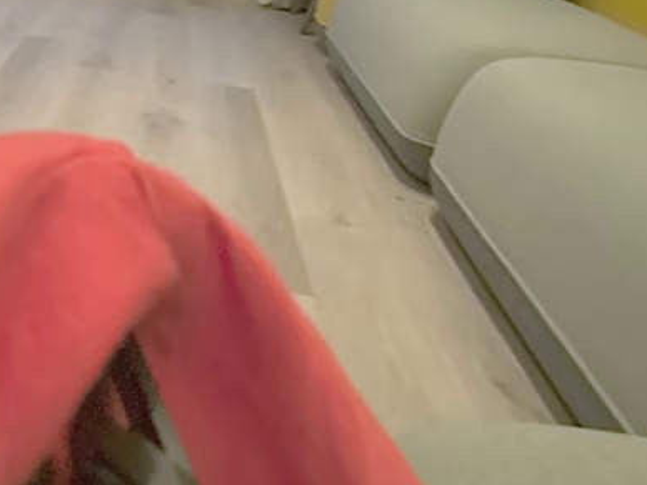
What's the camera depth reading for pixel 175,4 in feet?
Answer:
Somewhere near 11.7 ft.
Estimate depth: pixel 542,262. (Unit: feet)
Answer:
I'd say 4.4 ft.
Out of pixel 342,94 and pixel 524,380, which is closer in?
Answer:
Pixel 524,380, it seems.
